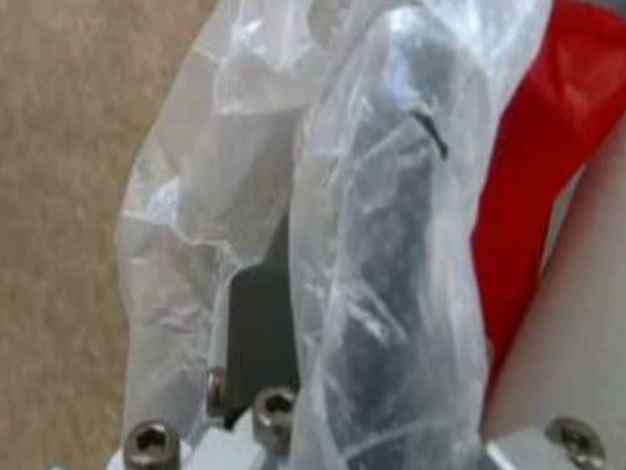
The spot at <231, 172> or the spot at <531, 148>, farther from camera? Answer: the spot at <531, 148>
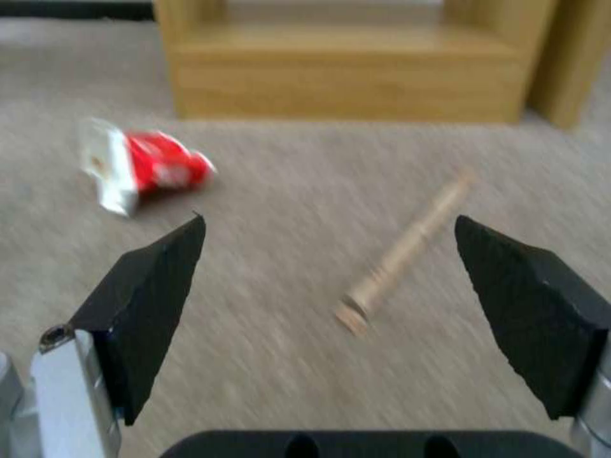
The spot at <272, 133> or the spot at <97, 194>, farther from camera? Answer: the spot at <272, 133>
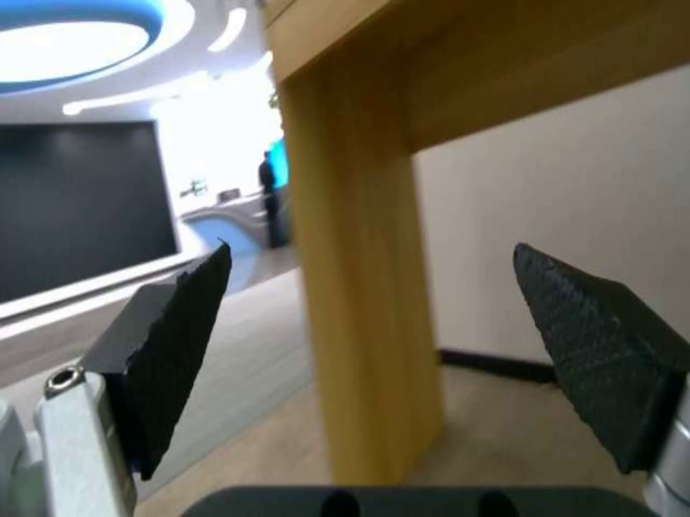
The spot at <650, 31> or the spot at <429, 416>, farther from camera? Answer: the spot at <429, 416>
